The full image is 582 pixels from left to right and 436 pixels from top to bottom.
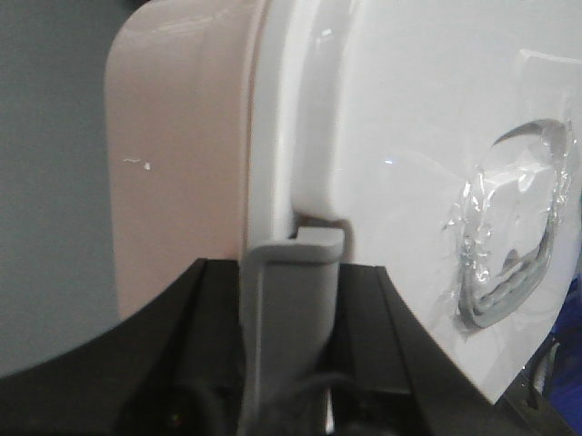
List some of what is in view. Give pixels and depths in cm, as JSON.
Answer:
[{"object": "recessed handle", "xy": [518, 237], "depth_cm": 21.7}, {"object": "grey latch", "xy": [292, 345], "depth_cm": 9.6}]

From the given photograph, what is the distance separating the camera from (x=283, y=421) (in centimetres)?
10.4

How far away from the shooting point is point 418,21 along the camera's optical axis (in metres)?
0.117

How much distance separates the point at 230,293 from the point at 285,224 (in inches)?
0.88

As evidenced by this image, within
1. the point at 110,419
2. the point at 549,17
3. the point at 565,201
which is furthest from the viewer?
the point at 565,201

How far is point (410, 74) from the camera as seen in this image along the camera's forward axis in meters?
0.115

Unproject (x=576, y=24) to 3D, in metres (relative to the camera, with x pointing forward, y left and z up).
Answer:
(0.188, -0.123, 0.073)

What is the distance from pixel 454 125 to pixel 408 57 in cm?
3.7

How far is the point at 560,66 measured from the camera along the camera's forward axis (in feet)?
0.625

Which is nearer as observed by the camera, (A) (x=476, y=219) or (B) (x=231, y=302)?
(B) (x=231, y=302)

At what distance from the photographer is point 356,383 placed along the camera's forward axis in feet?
0.239

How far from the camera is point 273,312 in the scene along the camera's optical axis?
0.096 meters

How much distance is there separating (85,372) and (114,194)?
0.102 meters

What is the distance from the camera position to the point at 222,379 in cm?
7.6

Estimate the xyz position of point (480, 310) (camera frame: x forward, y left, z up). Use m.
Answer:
(0.205, -0.090, -0.050)

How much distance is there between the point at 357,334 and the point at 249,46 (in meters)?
0.066

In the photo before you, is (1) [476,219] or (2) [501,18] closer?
(2) [501,18]

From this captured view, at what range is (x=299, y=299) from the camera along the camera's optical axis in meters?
0.096
